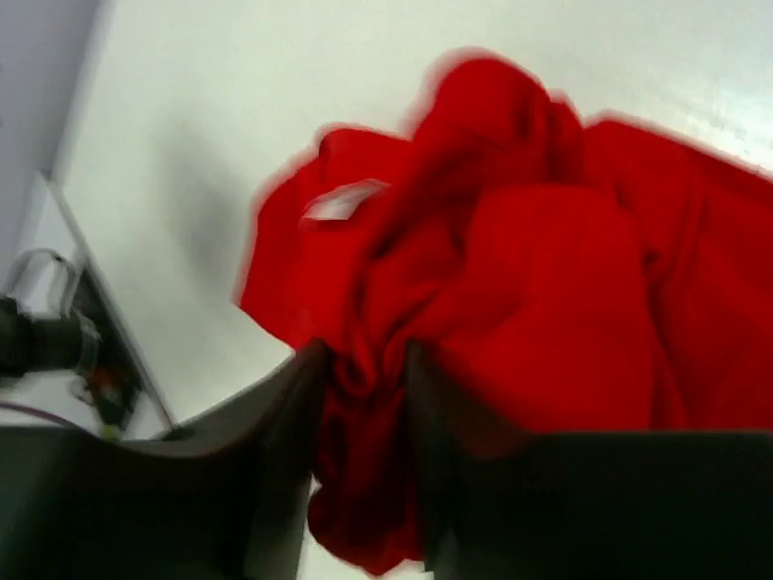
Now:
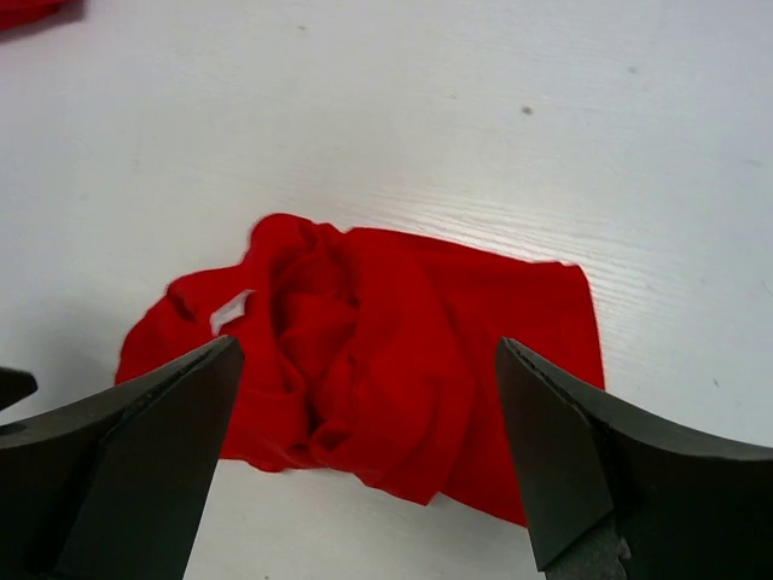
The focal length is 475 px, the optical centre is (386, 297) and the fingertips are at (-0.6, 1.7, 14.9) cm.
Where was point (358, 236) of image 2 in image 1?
[608, 136]
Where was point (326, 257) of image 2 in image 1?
[538, 164]
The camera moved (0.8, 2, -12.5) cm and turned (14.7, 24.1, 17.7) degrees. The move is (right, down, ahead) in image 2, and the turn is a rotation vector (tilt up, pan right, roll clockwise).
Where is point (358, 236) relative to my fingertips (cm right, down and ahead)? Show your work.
Same point in image 1: (608, 136)
Lens distortion: small, but the shift is too small to rely on once the turn is undone
Depth by eye: about 34.9 cm
Right of the camera = (x - centre x) * depth / focal length = (358 - 386) * 34.9 / 475 = -2.1 cm
Down from the camera = (y - centre y) * depth / focal length = (236 - 297) * 34.9 / 475 = -4.5 cm
From the fingertips = (right, down, depth) - fingertips = (-2.1, -4.5, 34.9) - (-0.6, 1.7, 14.9) = (-1.5, -6.2, 20.0) cm
Would closing now pinch that exact spot? no
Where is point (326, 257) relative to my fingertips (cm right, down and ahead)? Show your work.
Same point in image 1: (538, 164)
Lens distortion: small
With the camera's turn undone = (538, 164) rotated by (-14.7, -24.1, -17.7) degrees = (307, 284)
Parallax in y = 284 - 257 = 27 px
Pixels from centre = 284 - 297 = -13 px
Depth = (focal length * move down - pixels from centre * move ahead) / parallax = (475 * 2 - (-13) * (-12.5)) / 27 = (950 - 162.5) / 27 = 787.5 / 27 = 29.2 cm
Right of the camera = (x - centre x) * depth / focal length = (326 - 386) * 29.2 / 475 = -3.7 cm
Down from the camera = (y - centre y) * depth / focal length = (257 - 297) * 29.2 / 475 = -2.5 cm
From the fingertips = (right, down, depth) - fingertips = (-3.7, -2.5, 29.2) - (-0.6, 1.7, 14.9) = (-3.1, -4.2, 14.3) cm
Would closing now pinch that exact spot? no
